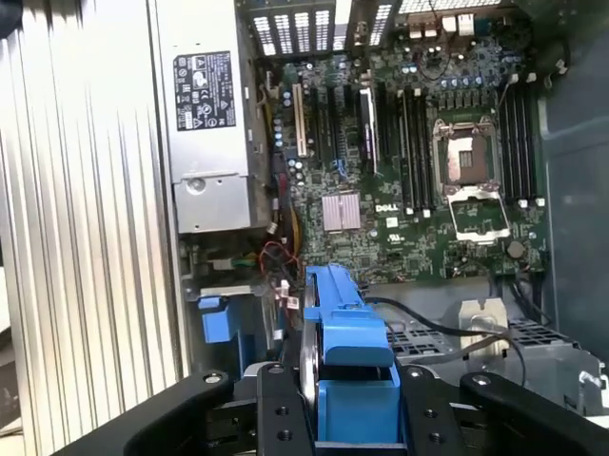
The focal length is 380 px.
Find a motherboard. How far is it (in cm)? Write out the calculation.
Pixel: (406, 144)
Edges: (287, 166), (538, 145)
Apparent span = √((538 - 287)² + (166 - 145)²) = 252 px
Actual span ≈ 30.6 cm
Distance from the camera = focal length × actual span / apparent span = 380 × 30.6 / 252 = 46.1 cm
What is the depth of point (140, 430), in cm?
8.3
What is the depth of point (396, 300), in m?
0.48
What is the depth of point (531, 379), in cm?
38.4
